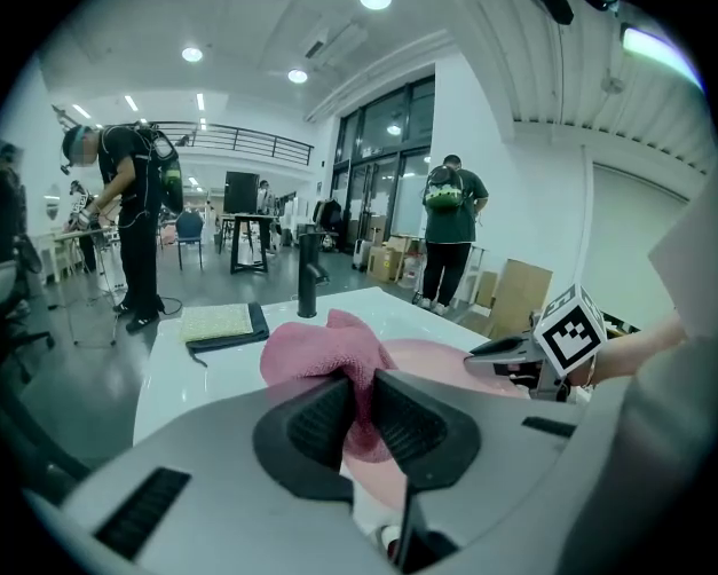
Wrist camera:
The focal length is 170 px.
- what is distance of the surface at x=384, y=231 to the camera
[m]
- Roughly 3.693 metres from the viewpoint.
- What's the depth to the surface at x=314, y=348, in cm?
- Roughly 9.8 centimetres.
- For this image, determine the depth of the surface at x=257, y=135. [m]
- Roughly 3.668 metres from the viewpoint.
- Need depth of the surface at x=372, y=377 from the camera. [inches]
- I'd say 3.8 inches.
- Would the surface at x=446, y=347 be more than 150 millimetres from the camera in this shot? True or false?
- true
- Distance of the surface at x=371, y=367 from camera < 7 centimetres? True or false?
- false
